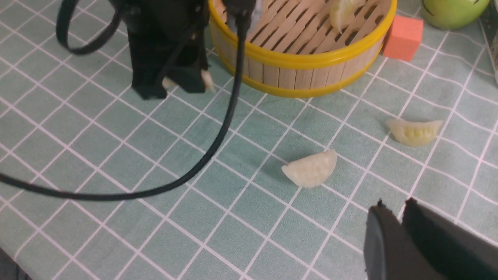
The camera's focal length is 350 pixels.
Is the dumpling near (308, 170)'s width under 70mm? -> yep
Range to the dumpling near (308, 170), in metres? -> It's roughly 0.356m from the lens.
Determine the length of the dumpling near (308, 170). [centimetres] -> 5.2cm end to end.
